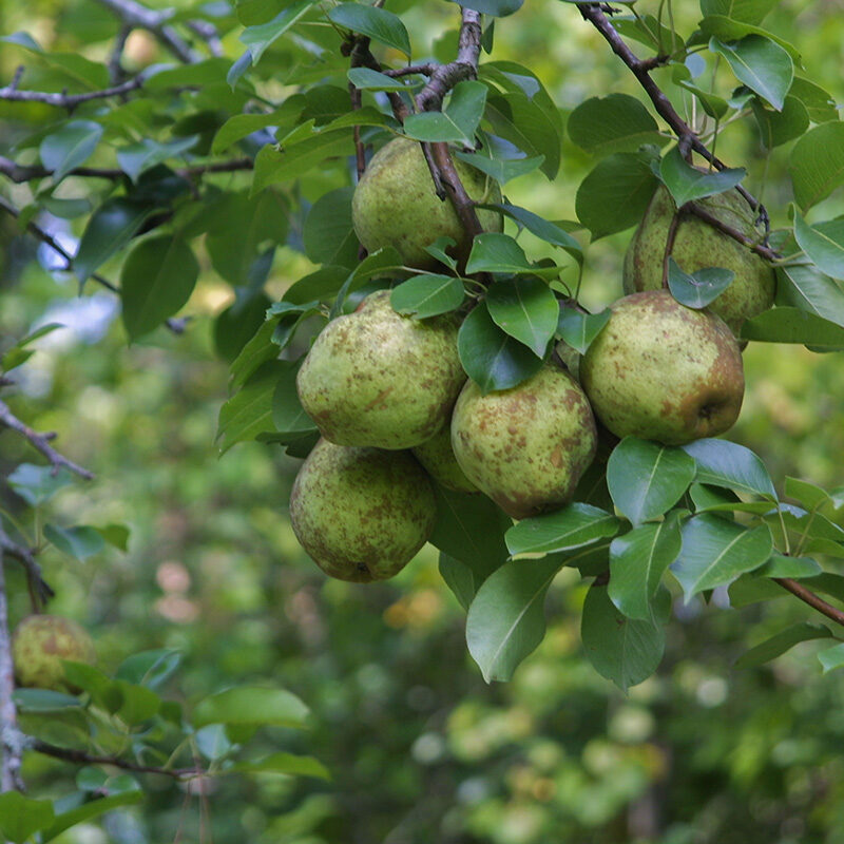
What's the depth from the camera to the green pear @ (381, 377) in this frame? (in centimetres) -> That's 67.1 cm.
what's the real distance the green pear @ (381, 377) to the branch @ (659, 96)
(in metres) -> About 0.205 m.
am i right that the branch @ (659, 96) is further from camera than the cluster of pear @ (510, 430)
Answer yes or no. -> Yes
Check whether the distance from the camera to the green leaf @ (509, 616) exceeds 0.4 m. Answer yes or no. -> Yes
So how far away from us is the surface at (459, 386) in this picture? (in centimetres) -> It's roughly 69.1 cm from the lens.
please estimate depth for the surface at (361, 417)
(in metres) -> Approximately 0.673 m.
